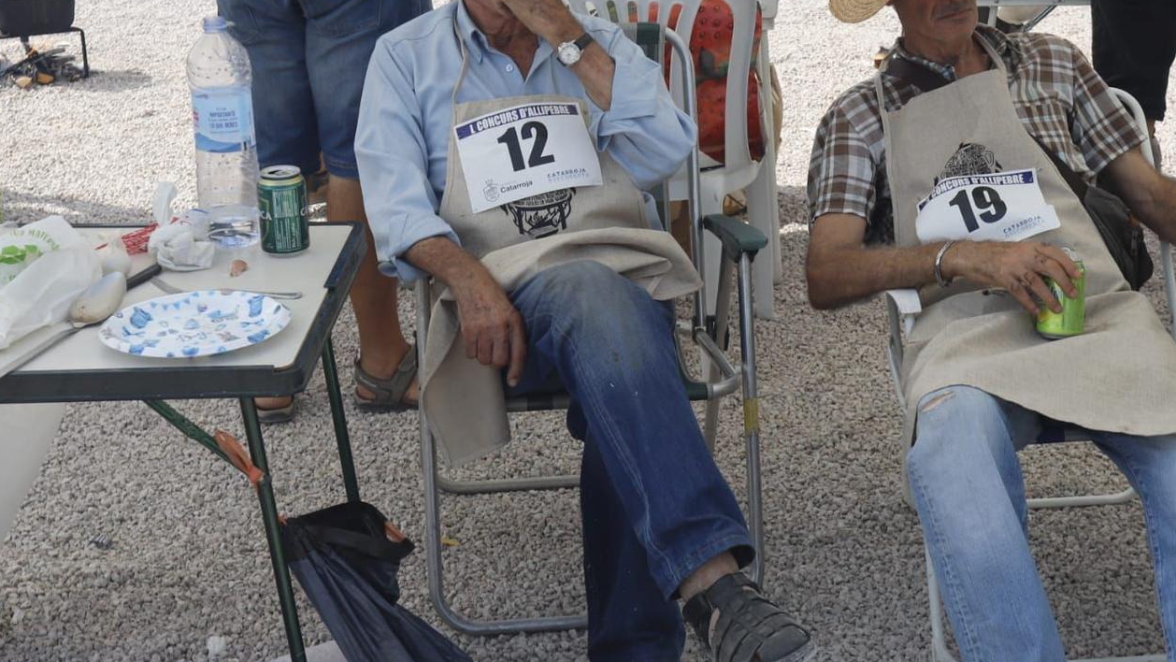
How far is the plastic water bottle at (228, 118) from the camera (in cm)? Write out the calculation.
Endpoints: (215, 15), (232, 247)
Physical size ~ 40.2 cm
Size in the image = sqrt((232 - 215)**2 + (247 - 15)**2) = 233 px
Focal length ~ 1650 px
Depth = focal length * physical size / size in the image = 1650 * 40.2 / 233 = 284.7 cm
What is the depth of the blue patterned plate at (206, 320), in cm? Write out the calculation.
Endpoints: (100, 337), (290, 312)
Physical size ~ 27.7 cm
Size in the image = sqrt((290 - 100)**2 + (337 - 312)**2) = 192 px
Depth = focal length * physical size / size in the image = 1650 * 27.7 / 192 = 238.0 cm
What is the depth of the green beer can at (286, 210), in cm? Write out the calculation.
Endpoints: (281, 165), (285, 255)
Physical size ~ 14.8 cm
Size in the image = sqrt((285 - 281)**2 + (255 - 165)**2) = 90 px
Depth = focal length * physical size / size in the image = 1650 * 14.8 / 90 = 271.3 cm
